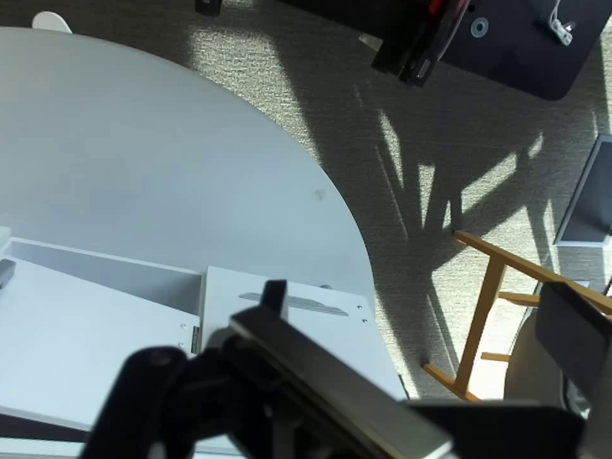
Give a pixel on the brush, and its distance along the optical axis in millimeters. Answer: I can't spot any brush.
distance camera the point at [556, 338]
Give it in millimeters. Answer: 146 mm
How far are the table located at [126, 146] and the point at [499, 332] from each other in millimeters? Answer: 1805 mm
